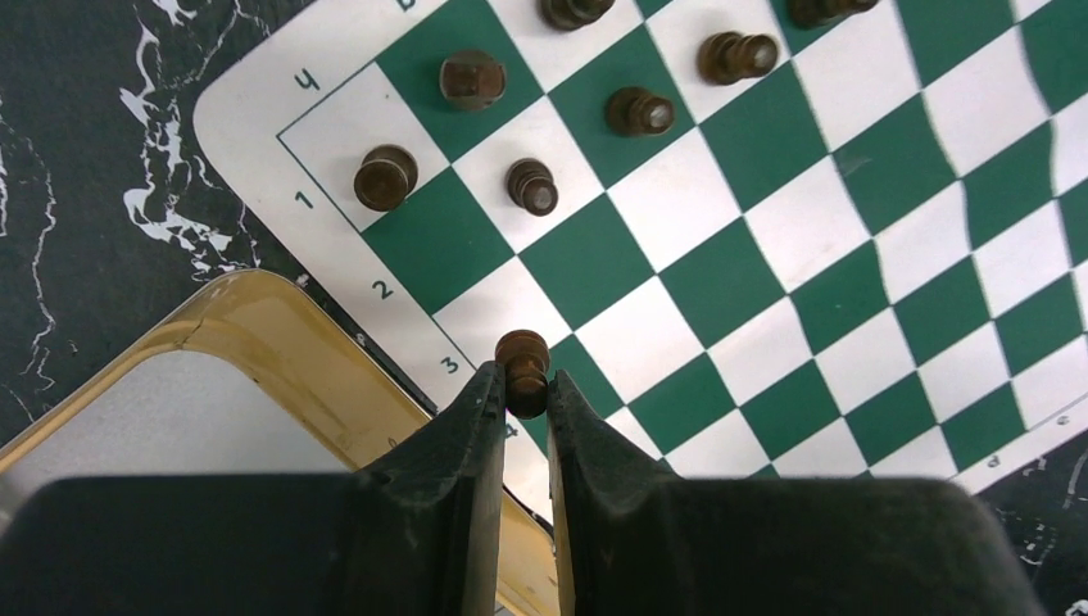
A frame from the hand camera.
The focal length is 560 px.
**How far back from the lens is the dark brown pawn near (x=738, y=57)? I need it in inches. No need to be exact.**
6 in, roughly.

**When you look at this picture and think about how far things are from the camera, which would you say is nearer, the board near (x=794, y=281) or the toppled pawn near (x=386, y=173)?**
The toppled pawn is nearer the lens.

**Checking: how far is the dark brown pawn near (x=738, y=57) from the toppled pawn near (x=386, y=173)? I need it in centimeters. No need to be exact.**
The distance is about 10 cm.

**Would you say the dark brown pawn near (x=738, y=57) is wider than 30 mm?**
no

